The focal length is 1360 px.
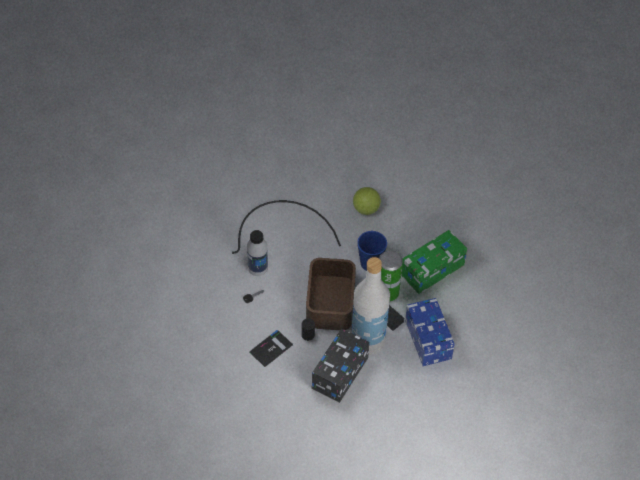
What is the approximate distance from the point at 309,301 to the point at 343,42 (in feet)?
2.769

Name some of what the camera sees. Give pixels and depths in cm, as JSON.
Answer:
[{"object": "bottle", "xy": [371, 307], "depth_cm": 285.6}]

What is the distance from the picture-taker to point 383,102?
3.444 meters

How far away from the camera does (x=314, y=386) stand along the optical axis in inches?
115.81

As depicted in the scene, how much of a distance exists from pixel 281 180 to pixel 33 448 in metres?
0.886

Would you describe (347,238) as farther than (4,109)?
No

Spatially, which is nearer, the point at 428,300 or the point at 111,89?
the point at 428,300

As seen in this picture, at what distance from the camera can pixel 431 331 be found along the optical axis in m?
2.967

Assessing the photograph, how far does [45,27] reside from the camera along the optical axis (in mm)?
3582

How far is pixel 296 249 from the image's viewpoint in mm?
3174

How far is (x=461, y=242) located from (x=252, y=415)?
627 mm

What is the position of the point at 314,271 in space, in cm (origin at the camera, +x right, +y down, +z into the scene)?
(-1.3, 7.2, 310.6)

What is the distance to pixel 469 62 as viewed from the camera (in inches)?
138.91

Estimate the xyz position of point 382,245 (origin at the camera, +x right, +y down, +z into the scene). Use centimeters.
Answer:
(14.3, 1.3, 311.6)

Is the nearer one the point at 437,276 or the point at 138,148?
the point at 437,276

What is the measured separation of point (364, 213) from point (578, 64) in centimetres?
76.2

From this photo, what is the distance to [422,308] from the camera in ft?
9.847

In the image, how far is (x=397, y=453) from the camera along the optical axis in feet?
9.413
